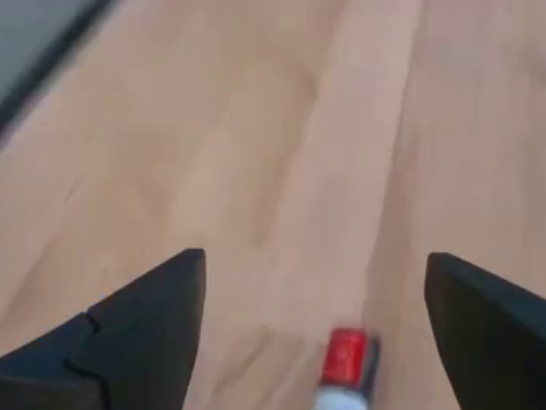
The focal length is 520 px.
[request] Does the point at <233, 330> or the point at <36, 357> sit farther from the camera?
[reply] The point at <233, 330>.
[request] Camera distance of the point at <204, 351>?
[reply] 7.9 inches.
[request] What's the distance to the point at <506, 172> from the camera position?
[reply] 9.7 inches.
